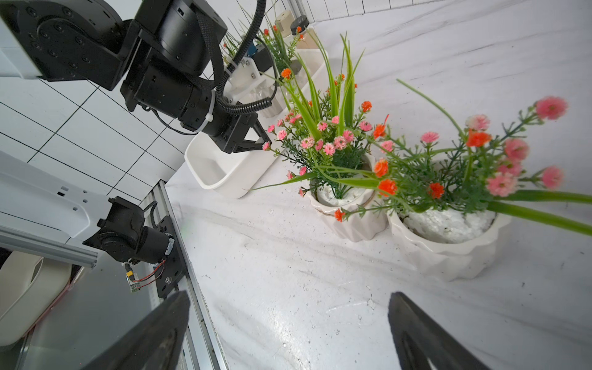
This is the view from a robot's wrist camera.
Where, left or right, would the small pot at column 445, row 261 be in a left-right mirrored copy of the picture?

left

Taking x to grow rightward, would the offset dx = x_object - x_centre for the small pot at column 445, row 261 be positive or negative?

positive

